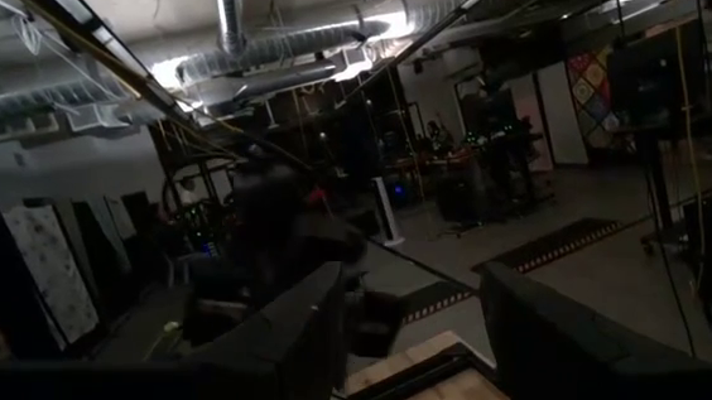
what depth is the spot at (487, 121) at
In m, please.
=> 5.15 m
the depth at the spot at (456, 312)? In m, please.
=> 3.05 m
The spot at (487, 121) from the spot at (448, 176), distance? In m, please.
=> 0.87 m
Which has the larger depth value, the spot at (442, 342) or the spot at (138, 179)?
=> the spot at (138, 179)
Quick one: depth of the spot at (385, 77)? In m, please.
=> 6.01 m
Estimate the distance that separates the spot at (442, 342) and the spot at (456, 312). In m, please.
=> 2.16 m
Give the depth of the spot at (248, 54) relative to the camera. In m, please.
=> 4.87 m
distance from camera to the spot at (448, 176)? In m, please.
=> 5.51 m
